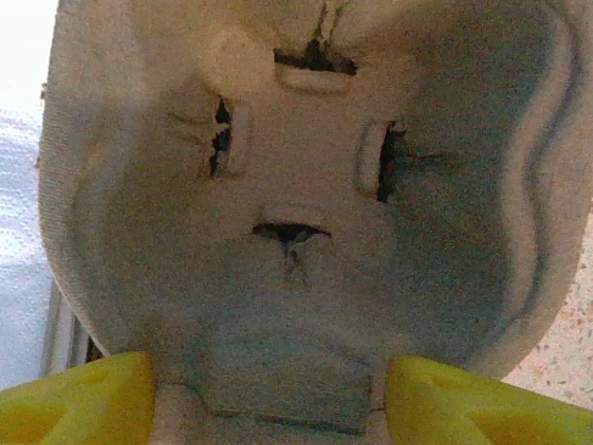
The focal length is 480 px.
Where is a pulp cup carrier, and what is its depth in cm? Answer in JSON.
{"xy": [311, 157], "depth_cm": 12.9}
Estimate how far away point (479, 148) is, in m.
0.10
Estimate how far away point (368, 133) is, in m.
0.13
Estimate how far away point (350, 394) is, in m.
0.09
